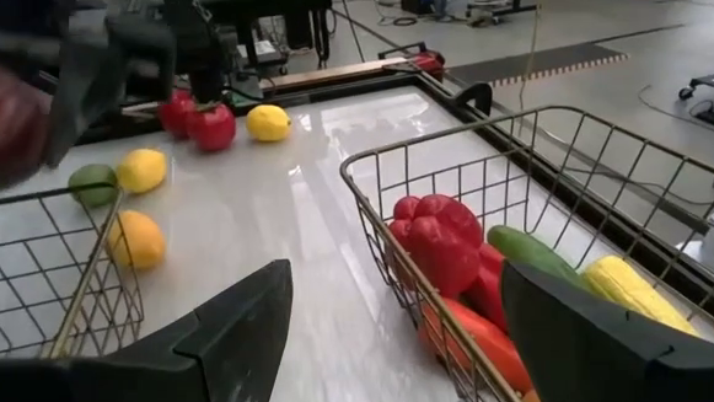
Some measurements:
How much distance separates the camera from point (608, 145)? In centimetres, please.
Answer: 215.7 centimetres
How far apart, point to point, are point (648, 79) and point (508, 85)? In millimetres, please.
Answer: 1008 millimetres
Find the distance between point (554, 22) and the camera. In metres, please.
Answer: 4.170 metres
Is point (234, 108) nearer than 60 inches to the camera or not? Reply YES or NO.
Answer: YES
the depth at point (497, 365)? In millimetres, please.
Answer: 262 millimetres
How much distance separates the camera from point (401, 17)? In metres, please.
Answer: 4.515 metres
